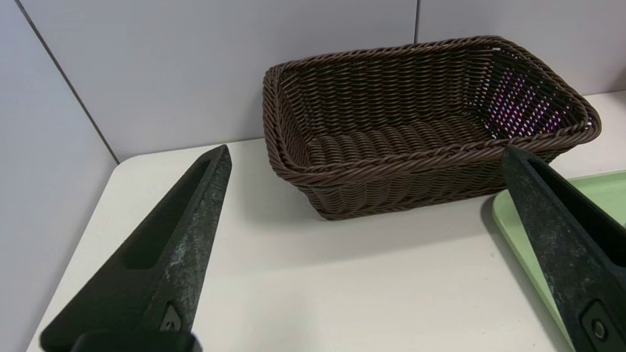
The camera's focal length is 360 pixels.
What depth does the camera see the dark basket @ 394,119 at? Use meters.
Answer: Its depth is about 0.470 meters.
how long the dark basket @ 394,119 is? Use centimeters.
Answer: It measures roughly 29.4 centimeters.
